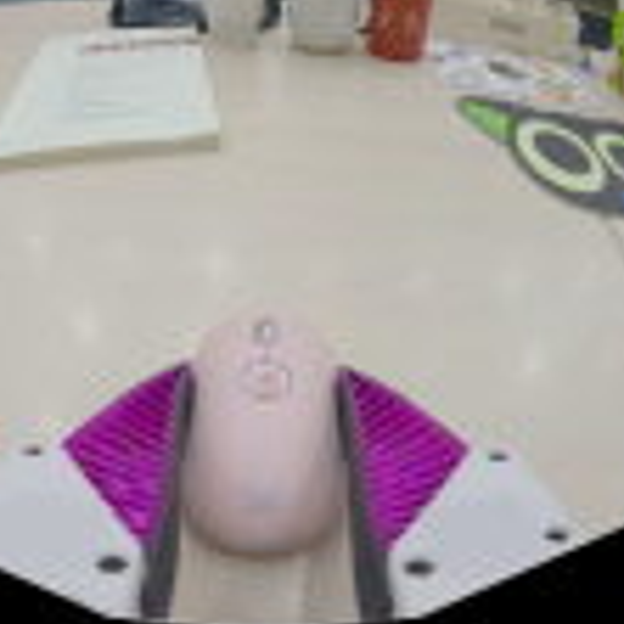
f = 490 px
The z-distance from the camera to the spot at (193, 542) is 16.4 cm.
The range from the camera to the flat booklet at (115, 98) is 34.6 cm.
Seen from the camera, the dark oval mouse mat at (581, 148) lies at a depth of 37.8 cm.
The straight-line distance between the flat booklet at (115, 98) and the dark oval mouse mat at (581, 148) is 40.9 cm.
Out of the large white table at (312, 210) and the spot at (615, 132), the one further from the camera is the spot at (615, 132).
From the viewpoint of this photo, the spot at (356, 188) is 31.0 cm away.
